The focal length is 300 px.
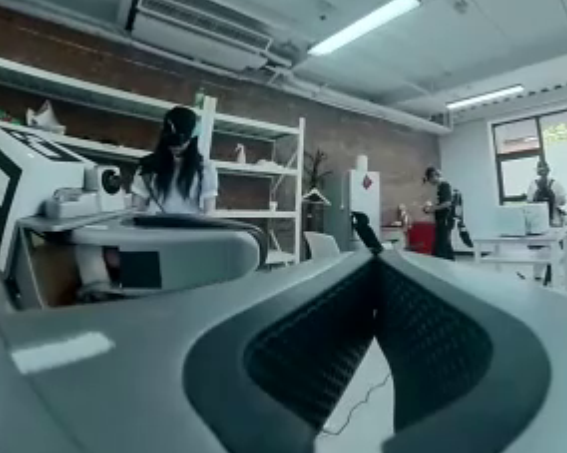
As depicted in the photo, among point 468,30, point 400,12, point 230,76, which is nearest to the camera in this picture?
point 400,12

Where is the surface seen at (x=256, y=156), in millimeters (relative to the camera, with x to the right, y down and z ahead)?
(-334, -796, 3614)

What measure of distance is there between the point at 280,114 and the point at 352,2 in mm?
1804

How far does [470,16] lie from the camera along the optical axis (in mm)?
1975

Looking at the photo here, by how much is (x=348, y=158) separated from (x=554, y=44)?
3.203 m

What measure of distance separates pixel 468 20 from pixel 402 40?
0.792 metres

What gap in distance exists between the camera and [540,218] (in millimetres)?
1931

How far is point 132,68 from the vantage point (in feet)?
9.302

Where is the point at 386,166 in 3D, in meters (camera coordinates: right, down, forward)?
(1.657, -0.925, 4.750)

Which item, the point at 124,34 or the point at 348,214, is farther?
the point at 348,214

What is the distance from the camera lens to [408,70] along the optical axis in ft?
11.200

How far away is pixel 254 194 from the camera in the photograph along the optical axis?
367.3 centimetres

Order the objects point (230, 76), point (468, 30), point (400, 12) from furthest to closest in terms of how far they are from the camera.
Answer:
point (230, 76), point (468, 30), point (400, 12)

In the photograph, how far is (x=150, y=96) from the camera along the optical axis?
2.972 meters

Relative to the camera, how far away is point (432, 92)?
361.8 cm

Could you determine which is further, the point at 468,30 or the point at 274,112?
the point at 274,112

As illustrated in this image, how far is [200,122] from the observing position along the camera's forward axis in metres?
2.595

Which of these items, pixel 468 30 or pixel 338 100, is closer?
pixel 468 30

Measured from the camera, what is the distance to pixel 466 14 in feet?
6.406

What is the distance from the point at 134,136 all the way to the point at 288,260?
6.273ft

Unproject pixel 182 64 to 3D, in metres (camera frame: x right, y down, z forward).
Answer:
(-1.197, -1.643, 3.066)

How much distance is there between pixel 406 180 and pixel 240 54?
3546 millimetres

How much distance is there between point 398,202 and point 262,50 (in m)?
3.374
